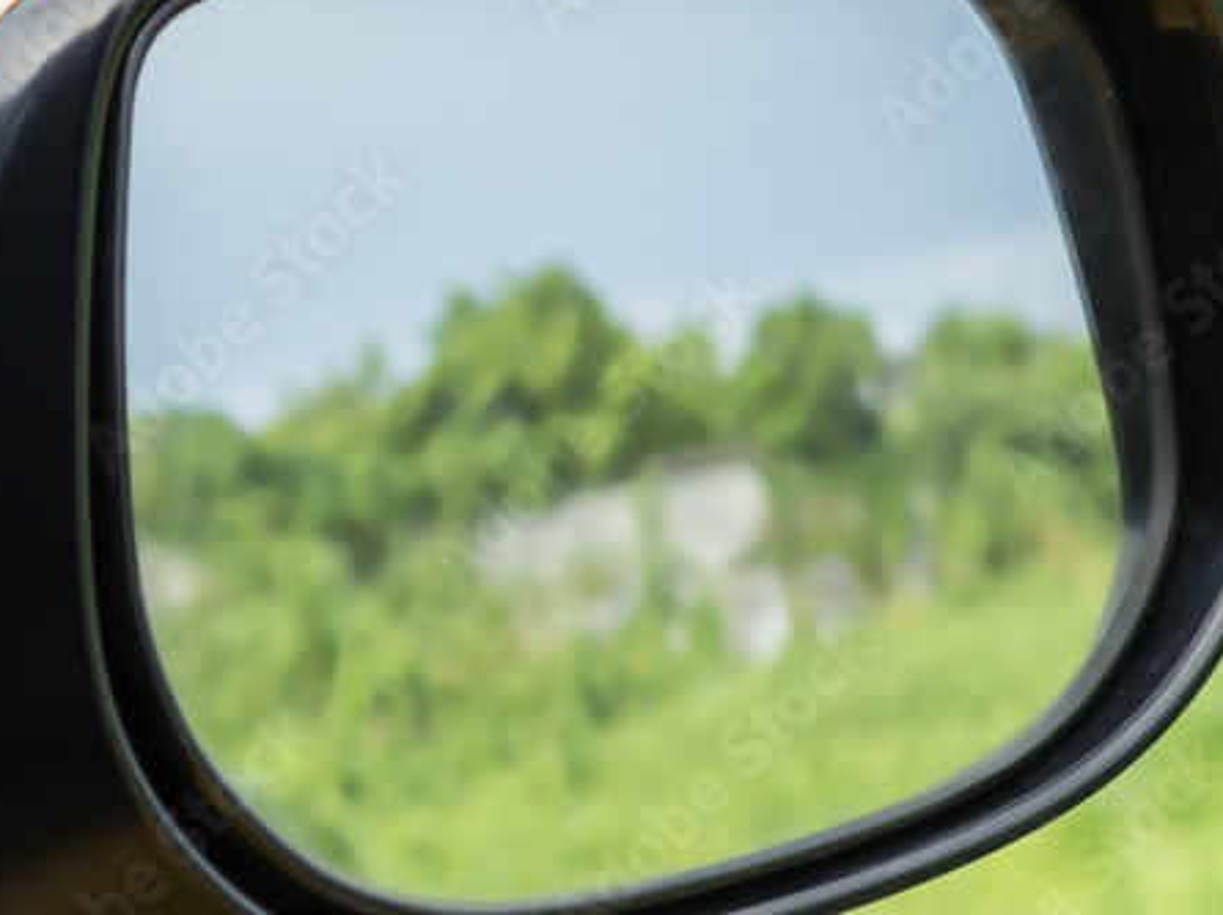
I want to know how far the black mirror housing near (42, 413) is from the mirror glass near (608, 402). 130 millimetres.
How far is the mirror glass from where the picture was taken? 639 millimetres.
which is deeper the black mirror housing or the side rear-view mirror The side rear-view mirror.
